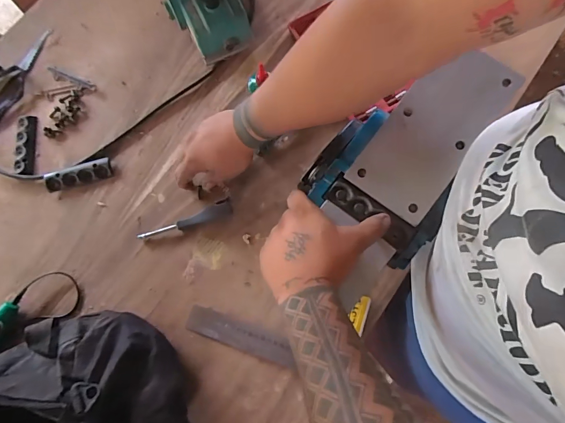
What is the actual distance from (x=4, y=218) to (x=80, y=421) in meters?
0.359

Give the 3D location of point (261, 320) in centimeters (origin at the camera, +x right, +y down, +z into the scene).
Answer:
(-3.1, 16.3, 53.2)

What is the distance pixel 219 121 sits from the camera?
50.9 cm

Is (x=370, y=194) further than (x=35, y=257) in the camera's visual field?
No

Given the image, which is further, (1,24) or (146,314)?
(1,24)

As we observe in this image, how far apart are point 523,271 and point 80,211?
60.0 centimetres

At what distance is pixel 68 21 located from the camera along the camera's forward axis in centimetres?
65.7

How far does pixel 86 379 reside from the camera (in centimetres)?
45.0

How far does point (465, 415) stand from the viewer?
0.462 m

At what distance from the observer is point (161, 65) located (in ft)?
2.112

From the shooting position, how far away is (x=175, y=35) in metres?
0.659

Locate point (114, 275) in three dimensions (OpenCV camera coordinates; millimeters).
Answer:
(-262, 100, 559)

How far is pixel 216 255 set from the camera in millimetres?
562

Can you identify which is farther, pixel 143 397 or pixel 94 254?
pixel 94 254

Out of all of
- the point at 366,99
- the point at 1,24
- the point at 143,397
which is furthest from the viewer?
the point at 1,24

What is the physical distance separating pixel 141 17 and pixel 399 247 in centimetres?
62.6

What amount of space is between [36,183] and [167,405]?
0.413 meters

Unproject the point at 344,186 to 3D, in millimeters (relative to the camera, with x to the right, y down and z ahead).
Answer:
(73, -29, 417)

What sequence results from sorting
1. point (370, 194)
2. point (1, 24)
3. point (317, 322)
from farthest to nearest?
point (1, 24), point (370, 194), point (317, 322)

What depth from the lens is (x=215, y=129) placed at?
50.2 centimetres

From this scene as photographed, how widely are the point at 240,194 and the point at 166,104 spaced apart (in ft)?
0.673

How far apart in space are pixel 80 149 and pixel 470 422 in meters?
0.710

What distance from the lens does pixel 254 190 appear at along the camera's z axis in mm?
586
